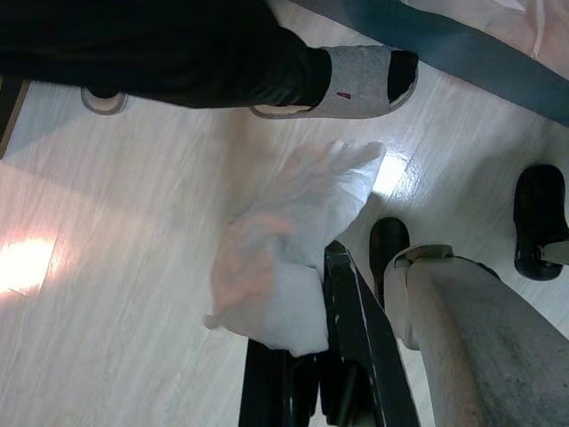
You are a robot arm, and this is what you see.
Does the gap between the lens and the white tissue at pixel (290, 239) exceed 20 centimeters? -> no
What's the depth of point (456, 116) in this frame (centimetres)? Tell me briefly. -> The camera is separated from point (456, 116) by 59.6 centimeters.
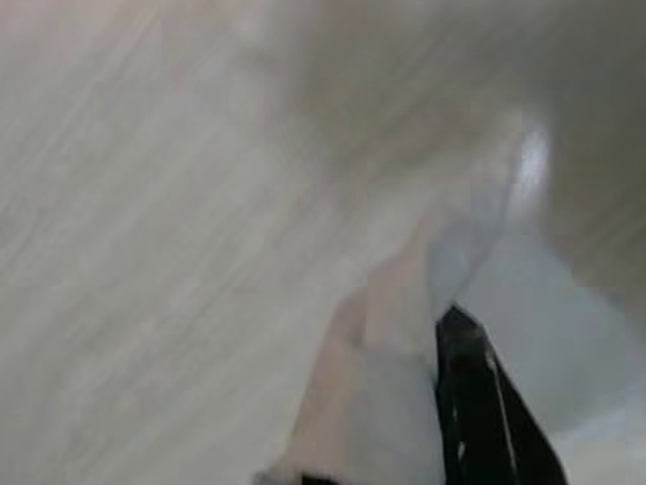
Does the gap between the lens and the pale wood floor at pixel (63, 197) exceed 88 centimeters? -> no
What's the depth of point (57, 306) in this frame (centimetres)? Tell me briefly. -> The camera is separated from point (57, 306) by 60.6 centimeters.
